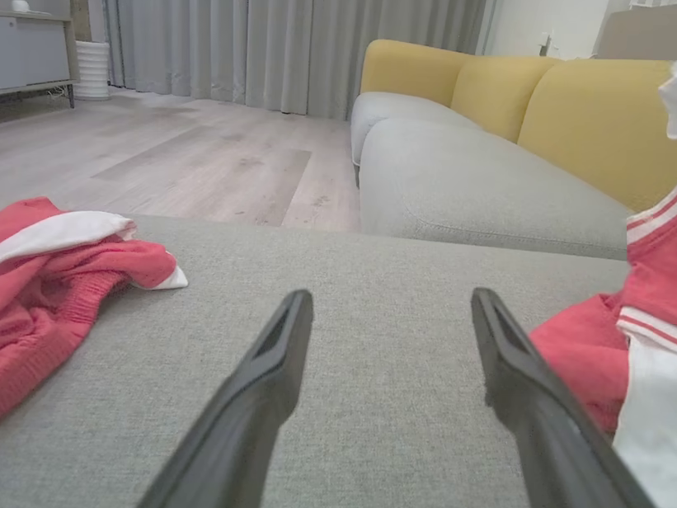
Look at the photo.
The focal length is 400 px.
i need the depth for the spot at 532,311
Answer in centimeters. ~31.0 centimeters
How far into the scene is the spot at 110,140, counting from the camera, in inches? ~81.2 inches
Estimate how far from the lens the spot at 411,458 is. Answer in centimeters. ~19.0 centimeters
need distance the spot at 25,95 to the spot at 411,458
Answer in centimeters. ~332.4 centimeters
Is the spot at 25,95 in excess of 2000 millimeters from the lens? Yes
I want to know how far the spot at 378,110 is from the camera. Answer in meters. ~1.825 meters
